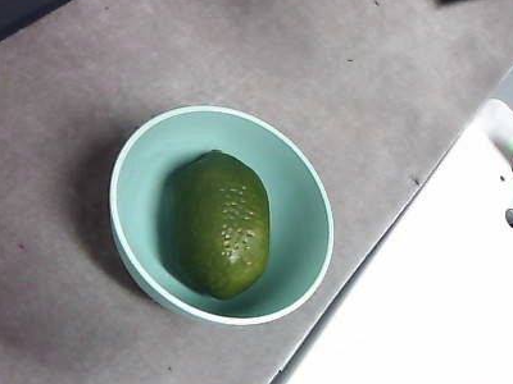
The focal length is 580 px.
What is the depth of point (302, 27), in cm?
44.0
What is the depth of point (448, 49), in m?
0.528
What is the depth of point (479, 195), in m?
0.488
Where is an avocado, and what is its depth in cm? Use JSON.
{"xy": [214, 225], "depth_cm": 29.7}
